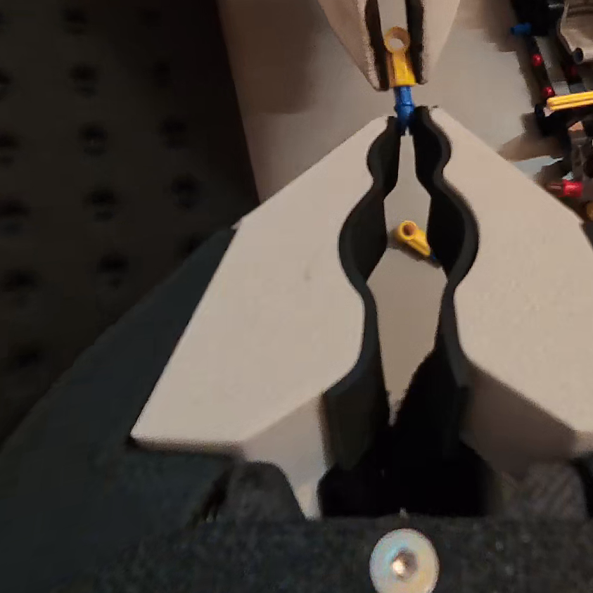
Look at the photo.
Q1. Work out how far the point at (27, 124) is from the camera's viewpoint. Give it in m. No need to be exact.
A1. 0.19m

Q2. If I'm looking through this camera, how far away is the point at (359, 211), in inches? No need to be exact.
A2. 4in

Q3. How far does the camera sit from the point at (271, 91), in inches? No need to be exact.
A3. 9in

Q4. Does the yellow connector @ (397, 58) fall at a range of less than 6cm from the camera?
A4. No

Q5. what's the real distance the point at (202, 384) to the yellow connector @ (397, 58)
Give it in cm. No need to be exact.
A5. 10cm

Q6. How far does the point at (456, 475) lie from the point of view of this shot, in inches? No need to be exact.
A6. 8in

